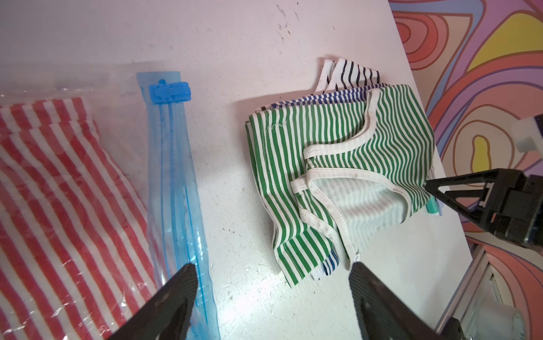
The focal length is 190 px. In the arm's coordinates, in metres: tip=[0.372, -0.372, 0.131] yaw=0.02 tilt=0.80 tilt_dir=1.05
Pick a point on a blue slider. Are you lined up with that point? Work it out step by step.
Blue slider: pixel (169, 92)
Where the gripper would land if lowered vertically: (219, 240)
Gap right in the image ≈ -0.056 m
Gap up in the image ≈ 0.118 m
Image right, in the arm's axes = (cos(yaw), sin(yaw)) = (cos(0.02), sin(0.02)) = (1.000, 0.020)
Image up, in the arm's axes = (-sin(yaw), cos(yaw)) = (-0.020, 1.000)
Move = gap right * image right + gap up * image up = -0.056 * (1.000, 0.020) + 0.118 * (-0.020, 1.000) = (-0.058, 0.117) m
Goal = tip + move = (0.372, -0.372) + (-0.058, 0.117) = (0.314, -0.255) m
Distance to move = sqrt((-0.058)^2 + 0.117^2) = 0.131 m
Lined up (within 0.02 m)? 0.131 >= 0.02, so no
